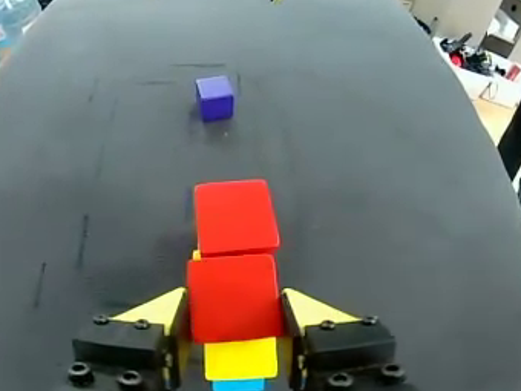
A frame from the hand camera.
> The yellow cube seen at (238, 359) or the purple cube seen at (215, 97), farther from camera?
The more distant is the purple cube.
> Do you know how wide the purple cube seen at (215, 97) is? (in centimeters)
Approximately 3.4 cm.
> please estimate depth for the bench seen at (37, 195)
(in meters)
Roughly 0.254 m.
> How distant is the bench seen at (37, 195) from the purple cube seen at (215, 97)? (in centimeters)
Just about 18.8 cm.
